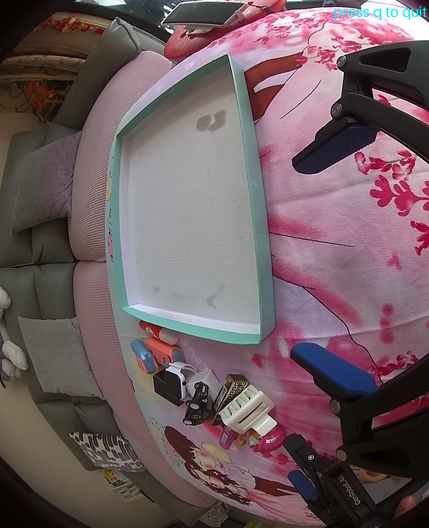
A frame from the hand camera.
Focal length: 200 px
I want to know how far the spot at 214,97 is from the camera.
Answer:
18.1 cm.
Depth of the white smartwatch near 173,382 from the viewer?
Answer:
21.1 cm.
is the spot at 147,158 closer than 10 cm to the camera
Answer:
Nope.
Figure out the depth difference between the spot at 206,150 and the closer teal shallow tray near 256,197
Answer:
4.5 cm.
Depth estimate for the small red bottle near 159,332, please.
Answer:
25.0 cm.
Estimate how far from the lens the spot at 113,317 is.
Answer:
42.8 cm.
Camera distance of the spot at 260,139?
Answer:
16.0 cm.
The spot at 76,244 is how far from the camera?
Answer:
60.1 cm.
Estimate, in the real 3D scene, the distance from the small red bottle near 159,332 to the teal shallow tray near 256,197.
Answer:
21.3 cm.
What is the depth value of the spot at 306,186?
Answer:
14.5 cm.
